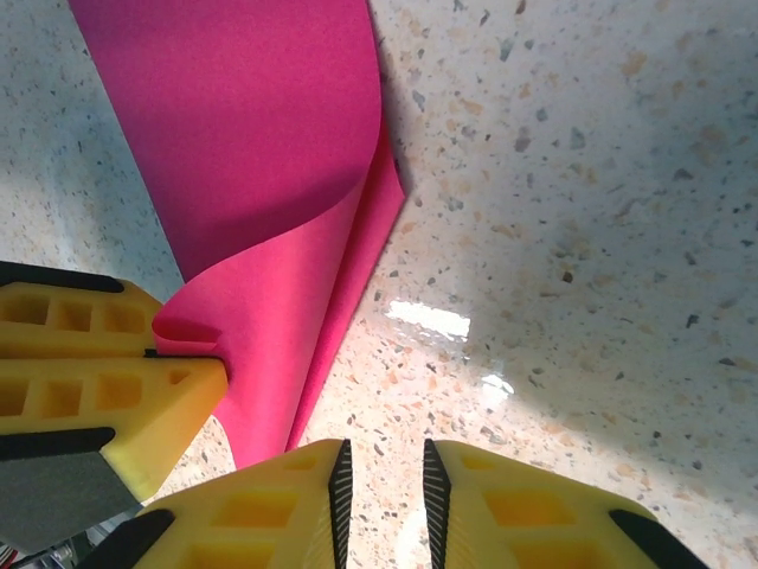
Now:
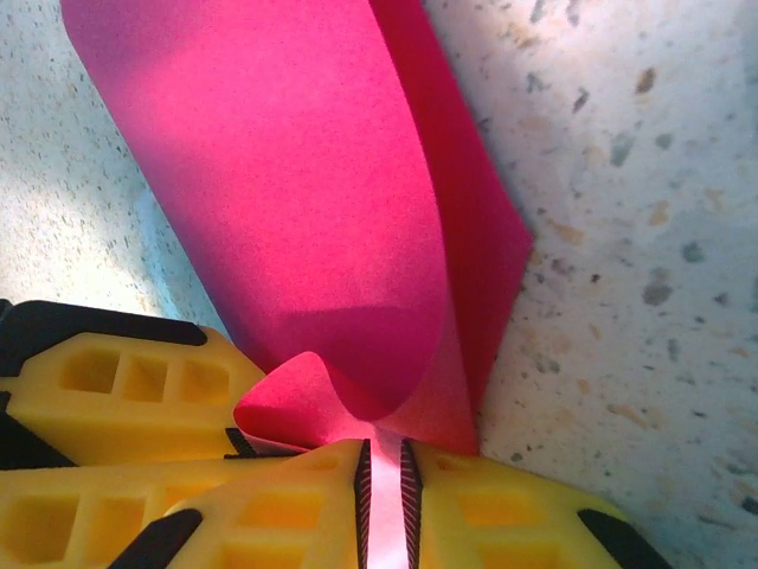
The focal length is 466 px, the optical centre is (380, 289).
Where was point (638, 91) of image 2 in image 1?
[517, 13]
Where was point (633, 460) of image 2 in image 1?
[505, 264]
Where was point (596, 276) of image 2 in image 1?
[488, 136]
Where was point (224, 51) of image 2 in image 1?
out of view
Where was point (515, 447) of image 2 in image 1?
[430, 273]
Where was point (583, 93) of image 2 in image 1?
[486, 13]
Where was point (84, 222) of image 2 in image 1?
[25, 130]
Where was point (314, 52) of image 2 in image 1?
out of view
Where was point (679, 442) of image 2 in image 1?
[531, 244]
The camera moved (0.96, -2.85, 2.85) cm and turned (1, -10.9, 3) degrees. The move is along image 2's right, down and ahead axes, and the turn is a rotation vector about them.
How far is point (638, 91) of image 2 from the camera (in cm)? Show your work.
In image 1: (517, 13)
Lens distortion: small
With the camera's turn undone = (517, 13) rotated by (-1, 10.9, -3) degrees = (602, -6)
Disparity in y = -6 − 91 = -97 px
Pixels from centre = -6 − 289 = -295 px
Depth = (focal length × move down − pixels from centre × move ahead) ÷ disparity = (466 × (-2.85) − (-295) × 2.85) ÷ (-97) = (-1328.1 − (-840.75)) ÷ (-97) = -487.35 ÷ (-97) = 5.0 cm
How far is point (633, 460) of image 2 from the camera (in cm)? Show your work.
In image 1: (505, 264)
Lens distortion: small
With the camera's turn undone = (505, 264) rotated by (-1, 10.9, -3) degrees = (605, 261)
Disparity in y = 261 − 460 = -199 px
Pixels from centre = 261 − 289 = -28 px
Depth = (focal length × move down − pixels from centre × move ahead) ÷ disparity = (466 × (-2.85) − (-28) × 2.85) ÷ (-199) = (-1328.1 − (-79.8)) ÷ (-199) = -1248.3 ÷ (-199) = 6.3 cm
